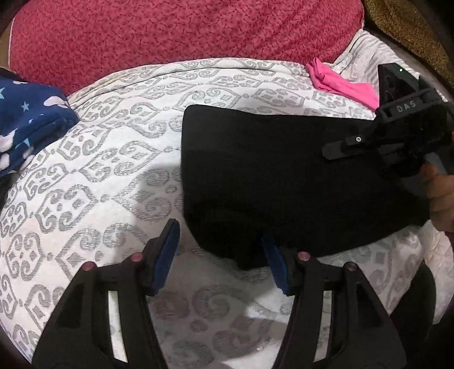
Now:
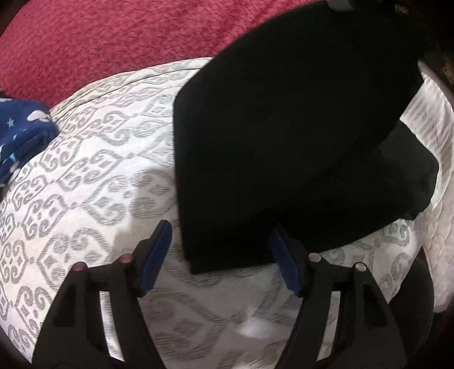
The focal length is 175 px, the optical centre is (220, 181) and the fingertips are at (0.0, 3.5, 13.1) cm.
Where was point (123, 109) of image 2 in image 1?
[153, 101]
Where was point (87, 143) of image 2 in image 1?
[116, 133]
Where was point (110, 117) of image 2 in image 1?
[139, 108]
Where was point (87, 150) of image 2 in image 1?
[116, 140]
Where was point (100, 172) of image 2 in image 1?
[134, 164]
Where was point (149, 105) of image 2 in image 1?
[181, 100]
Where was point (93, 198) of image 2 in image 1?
[128, 191]
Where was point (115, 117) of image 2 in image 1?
[144, 109]
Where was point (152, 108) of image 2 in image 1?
[184, 103]
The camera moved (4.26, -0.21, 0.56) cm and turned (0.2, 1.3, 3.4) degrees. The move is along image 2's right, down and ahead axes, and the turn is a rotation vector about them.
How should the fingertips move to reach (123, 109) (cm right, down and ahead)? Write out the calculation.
Same point in image 1: (153, 101)
Lens distortion: too large to triangulate
Estimated depth ≈ 25.7 cm
Right of the camera ≈ -17.2 cm
Down from the camera ≈ -12.8 cm
Offset = (right, down, depth) - fingertips = (-17.2, -12.8, 25.7) - (0.0, 3.5, 13.1) = (-17.2, -16.3, 12.6) cm
Would closing now pinch that exact spot? no
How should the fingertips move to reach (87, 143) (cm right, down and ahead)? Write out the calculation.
Same point in image 1: (116, 133)
Lens distortion: too large to triangulate
Estimated depth ≈ 20.5 cm
Right of the camera ≈ -20.4 cm
Down from the camera ≈ -5.8 cm
Offset = (right, down, depth) - fingertips = (-20.4, -5.8, 20.5) - (0.0, 3.5, 13.1) = (-20.4, -9.3, 7.4) cm
Would closing now pinch that exact spot? no
